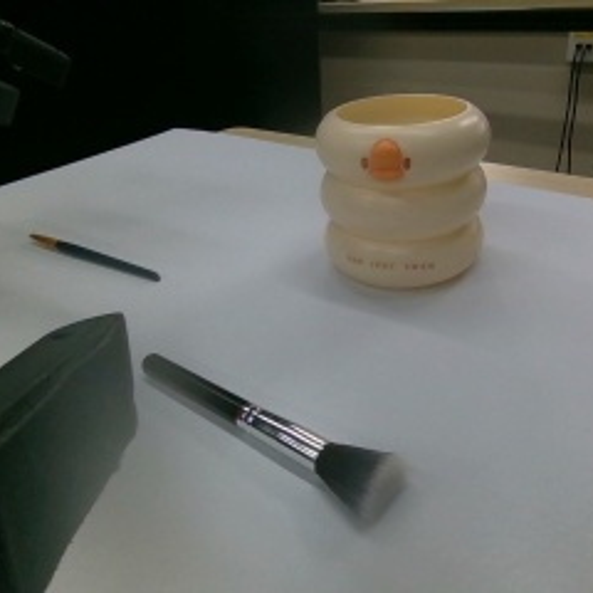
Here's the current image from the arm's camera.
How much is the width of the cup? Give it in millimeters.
96 millimetres.
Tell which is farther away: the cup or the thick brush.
The cup.
